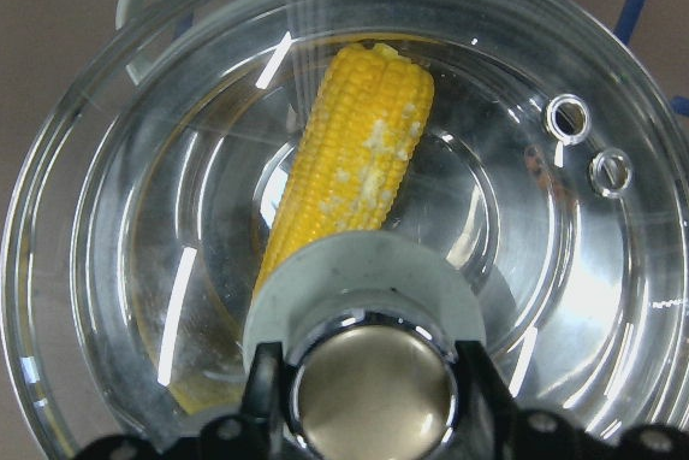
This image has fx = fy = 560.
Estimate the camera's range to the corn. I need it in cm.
The corn sits about 24.0 cm away.

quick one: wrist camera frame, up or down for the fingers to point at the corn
Head up to aim at the corn.

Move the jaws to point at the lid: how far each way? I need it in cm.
Just 10.0 cm to the right and 0.8 cm up.

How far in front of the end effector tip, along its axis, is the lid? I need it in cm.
The lid: 6.1 cm.

